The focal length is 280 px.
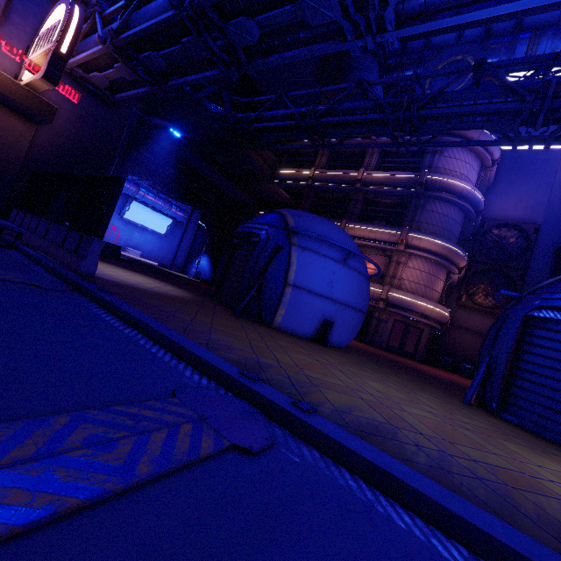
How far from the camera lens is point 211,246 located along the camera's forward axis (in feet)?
105

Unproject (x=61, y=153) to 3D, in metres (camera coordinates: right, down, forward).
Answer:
(-11.90, -6.89, 15.27)

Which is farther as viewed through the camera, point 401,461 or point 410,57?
point 410,57

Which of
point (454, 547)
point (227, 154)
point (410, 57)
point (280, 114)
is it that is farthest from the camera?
point (410, 57)

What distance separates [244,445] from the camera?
87.8 inches

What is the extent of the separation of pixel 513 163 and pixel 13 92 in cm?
3632

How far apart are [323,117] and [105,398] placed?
1676cm

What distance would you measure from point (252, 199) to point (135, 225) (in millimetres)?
21761

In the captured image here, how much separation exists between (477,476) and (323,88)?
17739 mm

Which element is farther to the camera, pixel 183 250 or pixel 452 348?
pixel 183 250

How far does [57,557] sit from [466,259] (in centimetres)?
2637

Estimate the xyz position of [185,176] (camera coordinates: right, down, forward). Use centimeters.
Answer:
(-883, -965, 2605)

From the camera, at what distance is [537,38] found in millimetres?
25781

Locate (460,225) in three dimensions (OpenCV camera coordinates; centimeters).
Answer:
(1446, -440, 2252)

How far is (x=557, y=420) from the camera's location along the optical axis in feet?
22.7

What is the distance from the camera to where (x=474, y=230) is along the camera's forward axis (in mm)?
25938

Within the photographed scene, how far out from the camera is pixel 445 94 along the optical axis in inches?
467

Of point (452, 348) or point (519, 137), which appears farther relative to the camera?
point (452, 348)

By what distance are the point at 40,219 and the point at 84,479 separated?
11604mm

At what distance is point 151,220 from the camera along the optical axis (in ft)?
134

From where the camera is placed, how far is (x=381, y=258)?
23.0 m

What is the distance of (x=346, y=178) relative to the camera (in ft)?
82.0

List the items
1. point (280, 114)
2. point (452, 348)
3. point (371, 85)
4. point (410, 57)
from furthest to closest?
point (410, 57) > point (452, 348) > point (280, 114) > point (371, 85)
